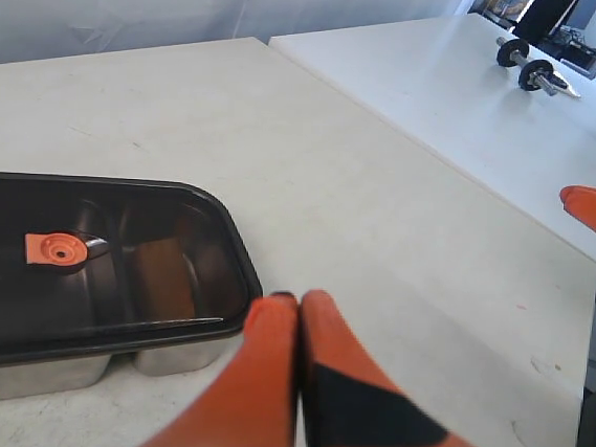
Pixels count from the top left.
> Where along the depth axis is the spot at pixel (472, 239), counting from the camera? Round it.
70 cm
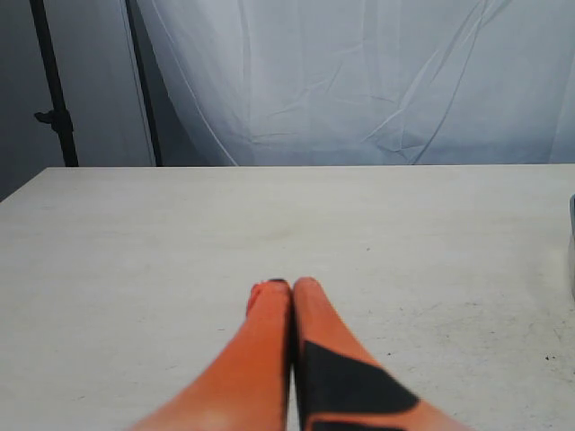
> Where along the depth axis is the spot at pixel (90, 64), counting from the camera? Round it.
98 cm
